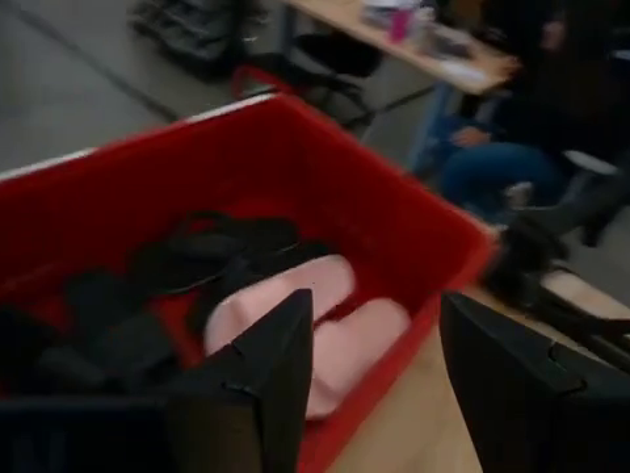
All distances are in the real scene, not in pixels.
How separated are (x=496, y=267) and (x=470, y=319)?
78.1cm

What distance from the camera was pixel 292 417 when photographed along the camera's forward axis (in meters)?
0.08

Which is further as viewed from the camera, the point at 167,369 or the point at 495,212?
the point at 495,212

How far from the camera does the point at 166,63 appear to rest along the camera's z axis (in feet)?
10.31

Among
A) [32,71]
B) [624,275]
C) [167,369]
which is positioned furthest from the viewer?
[32,71]

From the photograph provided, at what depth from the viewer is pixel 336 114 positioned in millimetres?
2922

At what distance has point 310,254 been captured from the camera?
0.73 meters

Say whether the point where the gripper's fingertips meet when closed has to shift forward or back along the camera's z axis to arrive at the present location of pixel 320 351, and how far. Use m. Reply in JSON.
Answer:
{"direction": "forward", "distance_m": 0.463}

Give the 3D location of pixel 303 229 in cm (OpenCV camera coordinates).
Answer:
(-2.0, -1.3, 79.1)

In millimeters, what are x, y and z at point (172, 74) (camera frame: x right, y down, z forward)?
(-1000, -1143, 3052)

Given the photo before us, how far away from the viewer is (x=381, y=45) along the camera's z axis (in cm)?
198.7

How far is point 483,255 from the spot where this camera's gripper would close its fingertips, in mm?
497

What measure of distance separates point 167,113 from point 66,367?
2.49 meters

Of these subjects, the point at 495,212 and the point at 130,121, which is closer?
the point at 495,212

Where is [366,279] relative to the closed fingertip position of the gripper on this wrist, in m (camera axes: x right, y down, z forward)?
(0.075, 0.054, 0.630)

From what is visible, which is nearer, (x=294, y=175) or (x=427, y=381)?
(x=427, y=381)

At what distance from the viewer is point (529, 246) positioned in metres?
0.73

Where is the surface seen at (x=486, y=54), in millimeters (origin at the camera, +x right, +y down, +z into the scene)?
(853, -905, 2067)

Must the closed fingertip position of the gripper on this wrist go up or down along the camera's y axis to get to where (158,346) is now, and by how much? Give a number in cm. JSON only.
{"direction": "down", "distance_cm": 11.4}

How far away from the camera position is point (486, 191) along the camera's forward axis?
162.3cm

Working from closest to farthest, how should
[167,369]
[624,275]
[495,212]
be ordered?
1. [167,369]
2. [495,212]
3. [624,275]

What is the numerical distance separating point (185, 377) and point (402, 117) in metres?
3.25

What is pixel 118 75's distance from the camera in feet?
9.55

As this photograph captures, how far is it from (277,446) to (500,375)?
0.132 feet

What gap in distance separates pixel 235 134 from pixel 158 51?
119.49 inches

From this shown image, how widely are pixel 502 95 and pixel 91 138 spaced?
83.97 inches

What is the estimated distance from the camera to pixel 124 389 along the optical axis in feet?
1.61
